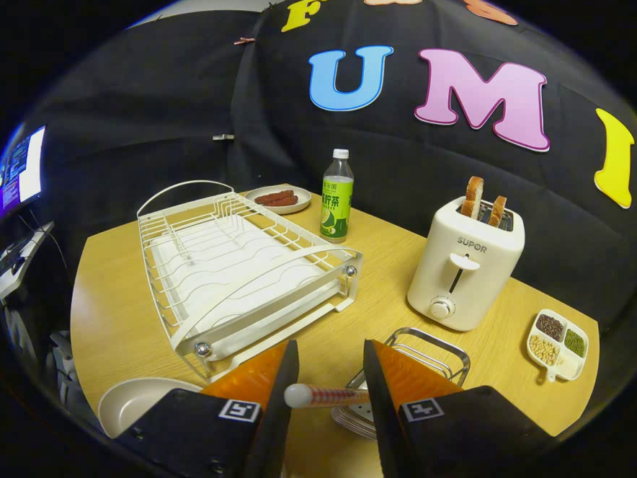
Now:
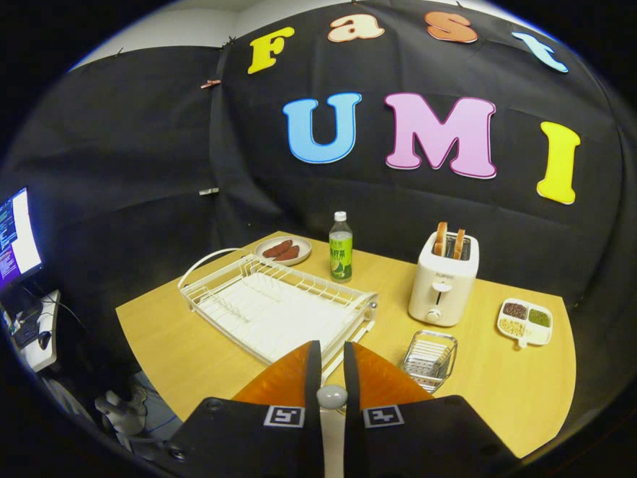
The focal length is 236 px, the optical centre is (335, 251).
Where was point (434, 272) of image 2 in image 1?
[456, 235]
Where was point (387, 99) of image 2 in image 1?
[422, 52]
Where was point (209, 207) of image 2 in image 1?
[221, 154]
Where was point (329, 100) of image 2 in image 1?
[358, 51]
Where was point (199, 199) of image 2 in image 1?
[212, 144]
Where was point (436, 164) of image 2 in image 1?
[476, 123]
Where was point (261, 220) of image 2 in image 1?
[273, 172]
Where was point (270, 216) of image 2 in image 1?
[282, 169]
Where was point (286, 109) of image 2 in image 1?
[312, 59]
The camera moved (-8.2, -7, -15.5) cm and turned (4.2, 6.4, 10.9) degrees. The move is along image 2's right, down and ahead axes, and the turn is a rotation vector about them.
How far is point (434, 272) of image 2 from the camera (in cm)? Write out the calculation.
In image 1: (456, 235)
Lens distortion: too large to triangulate
Estimated depth ≈ 41.2 cm
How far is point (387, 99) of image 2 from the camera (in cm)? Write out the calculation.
In image 1: (422, 52)
Lens distortion: too large to triangulate
Estimated depth ≈ 55.5 cm
